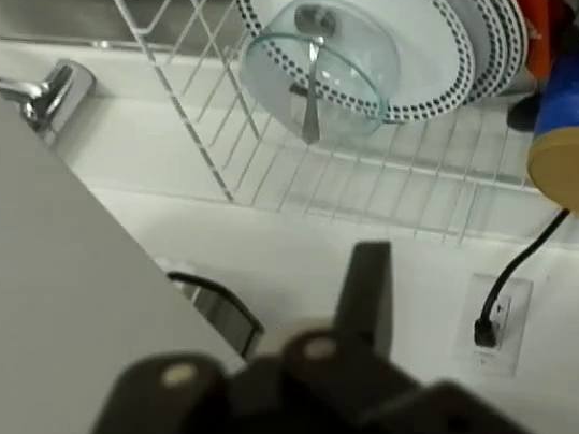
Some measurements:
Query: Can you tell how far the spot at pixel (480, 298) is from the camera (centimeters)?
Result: About 90.8 cm.
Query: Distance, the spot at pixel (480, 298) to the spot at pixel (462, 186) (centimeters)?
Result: About 15.8 cm.
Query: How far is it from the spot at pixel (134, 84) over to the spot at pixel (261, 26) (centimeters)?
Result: Close to 42.4 cm.
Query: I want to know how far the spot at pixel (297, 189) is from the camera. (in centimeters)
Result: Its depth is about 106.9 cm.
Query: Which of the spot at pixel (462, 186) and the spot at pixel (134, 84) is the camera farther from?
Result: The more distant is the spot at pixel (134, 84).
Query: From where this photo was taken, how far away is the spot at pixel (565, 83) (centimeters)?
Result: Close to 74.7 cm.
